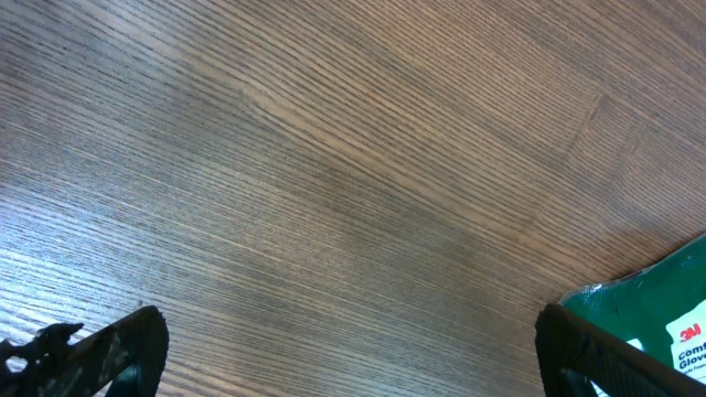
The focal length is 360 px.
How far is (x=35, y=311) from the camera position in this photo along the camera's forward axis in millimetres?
157

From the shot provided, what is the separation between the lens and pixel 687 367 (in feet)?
0.710

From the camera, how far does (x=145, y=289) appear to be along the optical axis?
16.5cm

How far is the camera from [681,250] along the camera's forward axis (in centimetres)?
22.1

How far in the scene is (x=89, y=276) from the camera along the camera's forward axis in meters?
0.159

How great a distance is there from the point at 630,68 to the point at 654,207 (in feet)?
0.277

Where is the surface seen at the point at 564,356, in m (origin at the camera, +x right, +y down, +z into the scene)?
(0.048, 0.036, 0.082)

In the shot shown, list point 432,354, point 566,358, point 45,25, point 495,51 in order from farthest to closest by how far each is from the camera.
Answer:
1. point 432,354
2. point 495,51
3. point 45,25
4. point 566,358

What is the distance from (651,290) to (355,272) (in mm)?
184

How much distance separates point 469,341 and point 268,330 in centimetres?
11.2

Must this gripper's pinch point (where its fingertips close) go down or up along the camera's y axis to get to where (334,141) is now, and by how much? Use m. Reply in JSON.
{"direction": "up", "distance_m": 0.061}

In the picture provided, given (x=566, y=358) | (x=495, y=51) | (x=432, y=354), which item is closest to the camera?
(x=566, y=358)

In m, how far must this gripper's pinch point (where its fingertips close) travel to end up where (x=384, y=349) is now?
0.110

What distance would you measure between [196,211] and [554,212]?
0.619ft

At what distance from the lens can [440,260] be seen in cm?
19.2

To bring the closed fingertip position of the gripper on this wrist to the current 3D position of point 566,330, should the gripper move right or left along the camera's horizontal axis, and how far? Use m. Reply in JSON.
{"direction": "right", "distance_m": 0.049}

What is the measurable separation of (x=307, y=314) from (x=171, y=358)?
0.068m

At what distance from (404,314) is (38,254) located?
17.3 centimetres

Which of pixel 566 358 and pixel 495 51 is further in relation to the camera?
pixel 495 51

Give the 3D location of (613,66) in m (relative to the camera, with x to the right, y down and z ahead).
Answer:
(0.142, -0.073, 0.194)

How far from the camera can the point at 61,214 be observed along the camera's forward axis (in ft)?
0.503

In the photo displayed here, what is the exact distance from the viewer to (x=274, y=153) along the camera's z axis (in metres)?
0.167

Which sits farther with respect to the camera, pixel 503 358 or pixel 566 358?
pixel 503 358

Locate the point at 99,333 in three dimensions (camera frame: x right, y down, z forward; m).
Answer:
(-0.054, 0.029, 0.075)

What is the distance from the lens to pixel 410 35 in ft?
0.559

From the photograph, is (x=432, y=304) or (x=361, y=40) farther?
(x=432, y=304)

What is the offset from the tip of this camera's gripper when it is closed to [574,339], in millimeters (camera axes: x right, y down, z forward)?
(49, -3, -17)
